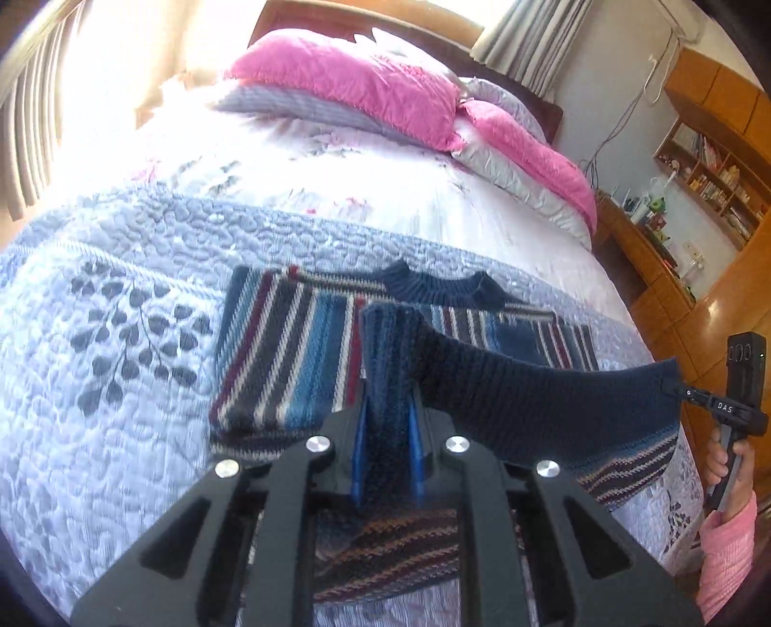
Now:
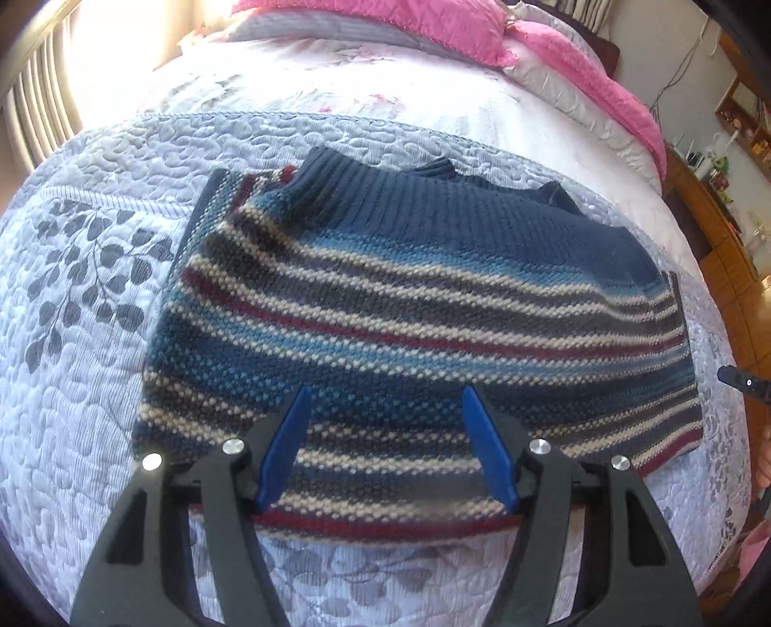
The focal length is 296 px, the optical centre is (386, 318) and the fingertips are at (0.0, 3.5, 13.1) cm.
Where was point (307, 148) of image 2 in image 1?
[302, 248]
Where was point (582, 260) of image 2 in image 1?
[503, 338]
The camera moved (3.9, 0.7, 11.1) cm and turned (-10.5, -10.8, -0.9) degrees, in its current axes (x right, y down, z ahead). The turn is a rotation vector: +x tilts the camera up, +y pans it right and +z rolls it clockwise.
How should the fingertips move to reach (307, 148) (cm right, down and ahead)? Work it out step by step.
Match in image 1: (302, 248)
Lens distortion: too large to triangulate
Depth ≈ 24.7 cm
Right of the camera ≈ -7.7 cm
Down from the camera ≈ -16.5 cm
Offset = (right, down, depth) - fingertips = (-7.7, -16.5, 24.7) - (0.0, 3.5, 13.1) = (-7.7, -20.0, 11.6) cm
Would the fingertips close on that exact spot? no
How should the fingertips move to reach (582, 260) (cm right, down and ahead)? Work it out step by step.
Match in image 1: (503, 338)
Lens distortion: too large to triangulate
Depth ≈ 22.0 cm
Right of the camera ≈ 17.6 cm
Down from the camera ≈ -5.2 cm
Offset = (right, down, depth) - fingertips = (17.6, -5.2, 22.0) - (0.0, 3.5, 13.1) = (17.6, -8.7, 8.9) cm
Would the fingertips close on that exact spot? no
